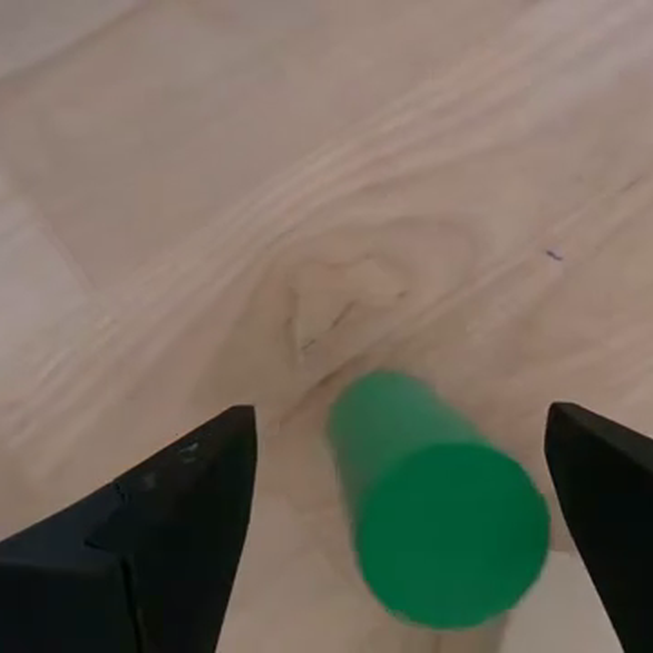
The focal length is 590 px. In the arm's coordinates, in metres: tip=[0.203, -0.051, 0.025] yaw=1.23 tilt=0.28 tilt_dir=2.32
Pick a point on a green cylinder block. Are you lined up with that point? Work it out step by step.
Green cylinder block: pixel (428, 503)
Going straight down, the gripper lands at: (396, 434)
Offset right in the picture ≈ 0.001 m
Offset up in the picture ≈ -0.005 m
Picture right, in the arm's axes = (cos(yaw), sin(yaw)) = (cos(1.23), sin(1.23)) = (0.334, 0.942)
Picture up, in the arm's axes = (-sin(yaw), cos(yaw)) = (-0.942, 0.334)
Move = offset right · picture right + offset up · picture up = 0.001 · (0.334, 0.942) + (-0.005) · (-0.942, 0.334) = (0.005, -0.001) m
New position = tip + move = (0.203, -0.051) + (0.005, -0.001) = (0.208, -0.052) m
Distance to move = √(0.005² + (-0.001)²) = 0.005 m
Lined up (within 0.02 m)? 0.005 < 0.02, so yes
